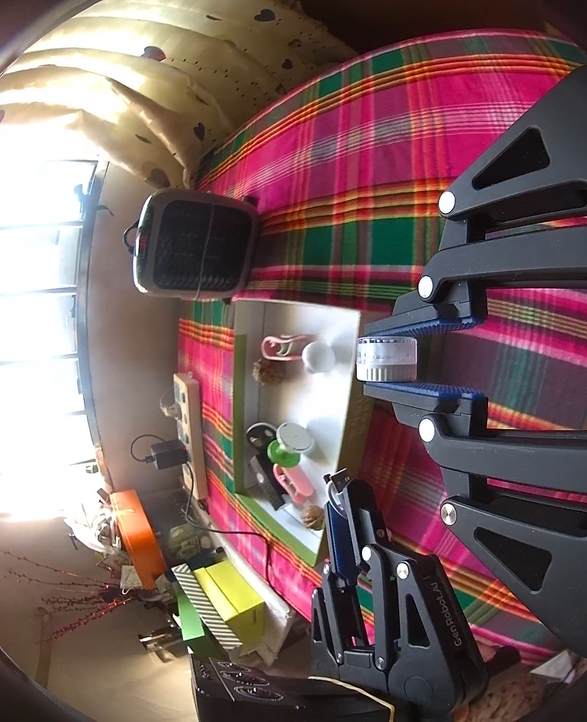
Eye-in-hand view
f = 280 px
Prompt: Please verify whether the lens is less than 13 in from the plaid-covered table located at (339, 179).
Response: yes

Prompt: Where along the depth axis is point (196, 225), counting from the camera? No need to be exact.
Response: 9 in

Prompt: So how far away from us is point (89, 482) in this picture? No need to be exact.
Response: 20 in

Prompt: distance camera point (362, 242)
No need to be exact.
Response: 8 in

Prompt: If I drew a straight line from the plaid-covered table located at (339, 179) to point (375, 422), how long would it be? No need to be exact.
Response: 8 in

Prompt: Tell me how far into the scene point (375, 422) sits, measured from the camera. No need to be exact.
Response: 8 in

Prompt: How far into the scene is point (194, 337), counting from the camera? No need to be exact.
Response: 18 in

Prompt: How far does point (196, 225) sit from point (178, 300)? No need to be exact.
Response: 14 in

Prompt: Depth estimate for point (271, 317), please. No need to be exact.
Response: 11 in

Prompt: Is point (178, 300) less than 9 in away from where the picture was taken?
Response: no

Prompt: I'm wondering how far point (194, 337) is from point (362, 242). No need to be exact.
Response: 14 in

